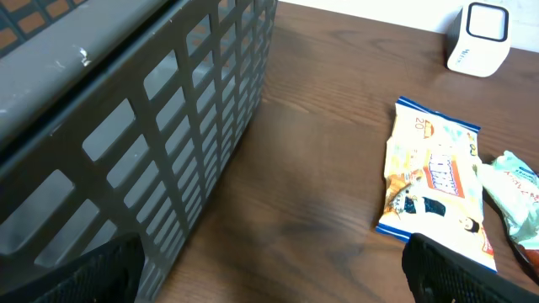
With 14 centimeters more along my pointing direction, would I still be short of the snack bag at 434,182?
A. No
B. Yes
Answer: B
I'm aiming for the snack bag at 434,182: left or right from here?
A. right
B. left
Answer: A
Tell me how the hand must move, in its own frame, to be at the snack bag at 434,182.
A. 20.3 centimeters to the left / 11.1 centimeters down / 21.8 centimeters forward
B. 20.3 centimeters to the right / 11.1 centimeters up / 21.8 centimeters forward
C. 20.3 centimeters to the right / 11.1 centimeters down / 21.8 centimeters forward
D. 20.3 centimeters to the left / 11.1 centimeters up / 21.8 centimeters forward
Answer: C
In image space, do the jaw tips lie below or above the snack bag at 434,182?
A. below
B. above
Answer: A
